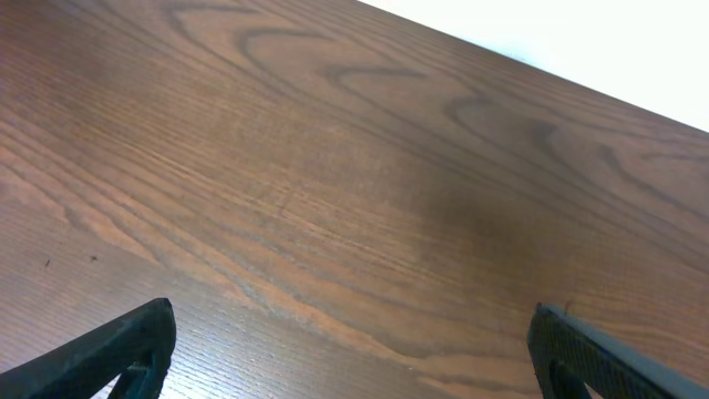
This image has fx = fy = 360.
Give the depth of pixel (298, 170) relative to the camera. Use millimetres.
Estimated at 352 millimeters.
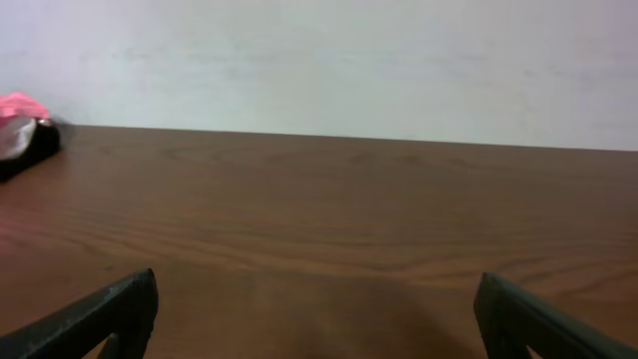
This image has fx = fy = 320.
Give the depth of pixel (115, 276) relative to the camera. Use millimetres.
Estimated at 320 millimeters.
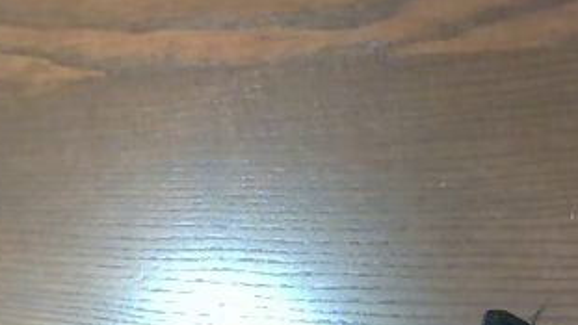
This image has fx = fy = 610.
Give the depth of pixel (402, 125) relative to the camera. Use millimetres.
Estimated at 273 millimeters.
